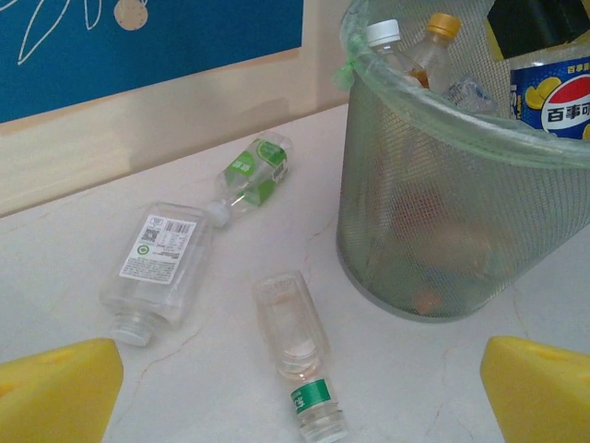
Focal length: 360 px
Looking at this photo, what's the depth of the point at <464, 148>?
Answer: around 0.215 meters
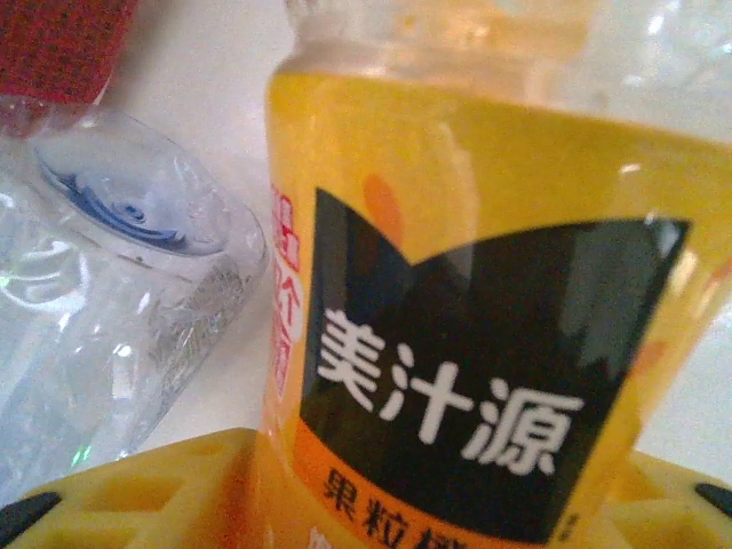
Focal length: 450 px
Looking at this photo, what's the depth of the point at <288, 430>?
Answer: around 0.060 meters
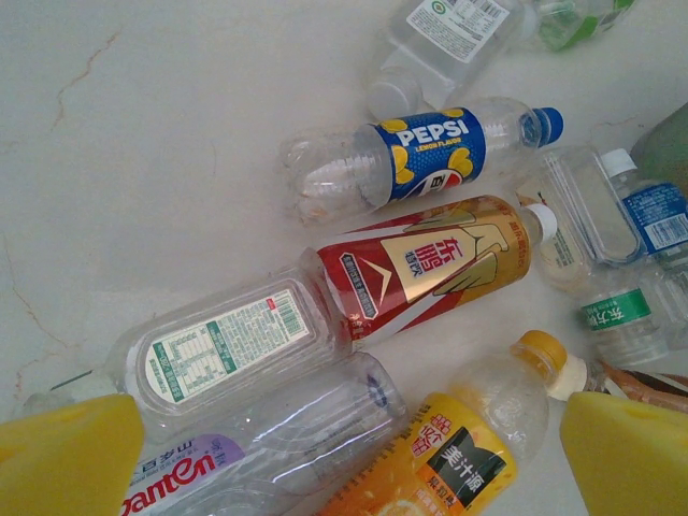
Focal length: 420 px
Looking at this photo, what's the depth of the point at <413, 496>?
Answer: around 0.206 meters
